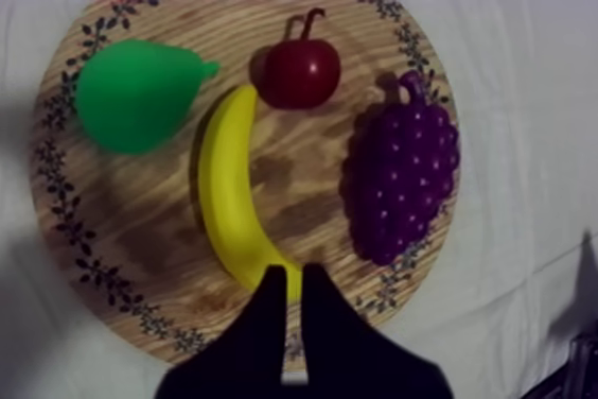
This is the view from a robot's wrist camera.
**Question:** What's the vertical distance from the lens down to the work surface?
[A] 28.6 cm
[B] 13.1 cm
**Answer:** A

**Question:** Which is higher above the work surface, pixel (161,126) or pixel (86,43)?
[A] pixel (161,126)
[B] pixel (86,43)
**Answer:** A

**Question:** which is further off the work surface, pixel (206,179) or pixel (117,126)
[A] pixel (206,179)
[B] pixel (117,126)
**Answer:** B

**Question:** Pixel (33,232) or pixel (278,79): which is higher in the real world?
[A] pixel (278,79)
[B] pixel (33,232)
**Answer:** A

